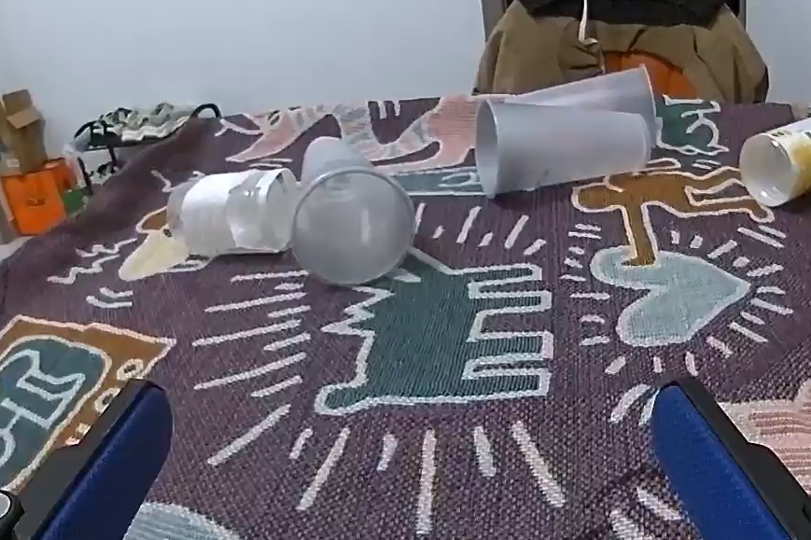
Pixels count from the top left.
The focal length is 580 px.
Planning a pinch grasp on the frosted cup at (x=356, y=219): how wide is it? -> It measures about 8.2 cm.
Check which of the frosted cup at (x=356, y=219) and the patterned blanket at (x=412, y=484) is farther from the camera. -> The frosted cup, it's more distant.
